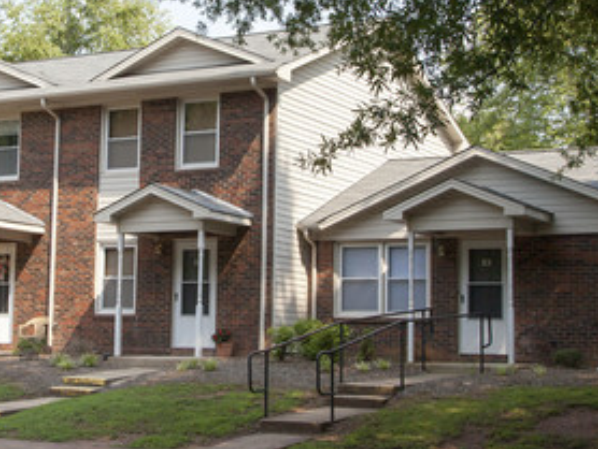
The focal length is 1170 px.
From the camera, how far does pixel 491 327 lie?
23.7 meters

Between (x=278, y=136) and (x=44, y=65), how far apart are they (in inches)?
344

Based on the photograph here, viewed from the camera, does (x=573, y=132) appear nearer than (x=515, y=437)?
No

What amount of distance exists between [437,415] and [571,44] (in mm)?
4993

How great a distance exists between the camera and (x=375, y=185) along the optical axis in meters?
27.3

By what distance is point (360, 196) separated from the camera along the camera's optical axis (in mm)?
26566

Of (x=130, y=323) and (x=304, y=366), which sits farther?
(x=130, y=323)

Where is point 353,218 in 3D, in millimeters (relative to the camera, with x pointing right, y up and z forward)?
(1139, 144, 25093)

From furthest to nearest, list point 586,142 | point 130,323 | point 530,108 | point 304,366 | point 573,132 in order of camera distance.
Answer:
1. point 530,108
2. point 573,132
3. point 130,323
4. point 304,366
5. point 586,142

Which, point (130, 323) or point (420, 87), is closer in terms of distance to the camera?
point (420, 87)

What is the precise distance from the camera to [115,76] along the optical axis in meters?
26.6

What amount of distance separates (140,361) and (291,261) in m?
3.90

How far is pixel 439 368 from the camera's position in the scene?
22.0 meters

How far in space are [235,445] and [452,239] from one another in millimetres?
10637

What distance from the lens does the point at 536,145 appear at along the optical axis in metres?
48.6

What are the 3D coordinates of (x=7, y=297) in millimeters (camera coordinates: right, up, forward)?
(-7031, -1783, 27729)

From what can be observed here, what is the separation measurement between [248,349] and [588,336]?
6721 millimetres

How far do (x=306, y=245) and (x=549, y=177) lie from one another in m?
5.54

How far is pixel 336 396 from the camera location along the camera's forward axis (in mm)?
17509

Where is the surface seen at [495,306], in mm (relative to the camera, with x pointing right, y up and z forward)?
(3835, -1598, 23761)

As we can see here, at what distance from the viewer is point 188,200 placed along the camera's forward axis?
2387 centimetres

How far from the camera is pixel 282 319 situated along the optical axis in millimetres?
24847

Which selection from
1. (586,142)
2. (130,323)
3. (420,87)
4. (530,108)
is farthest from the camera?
(530,108)
